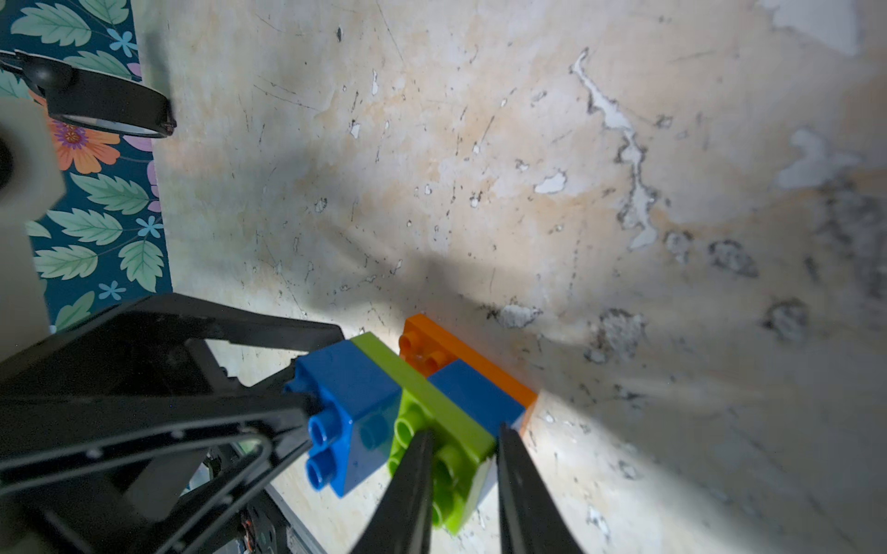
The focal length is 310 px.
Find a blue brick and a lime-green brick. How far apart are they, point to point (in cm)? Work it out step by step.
Blue brick: pixel (337, 374), depth ≈ 10.0 cm
Lime-green brick: pixel (466, 445), depth ≈ 8.5 cm
Gap in the image plane ≈ 4.3 cm
Depth gap = 10.0 - 8.5 = 1.5 cm
Distance = √(gap in the image plane² + depth gap²) = √(4.3² + 1.5²) = 4.6 cm
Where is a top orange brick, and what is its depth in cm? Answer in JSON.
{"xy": [432, 349], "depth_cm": 12.6}
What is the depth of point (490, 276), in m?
0.117
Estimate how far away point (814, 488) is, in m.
0.072
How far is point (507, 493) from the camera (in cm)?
7.9
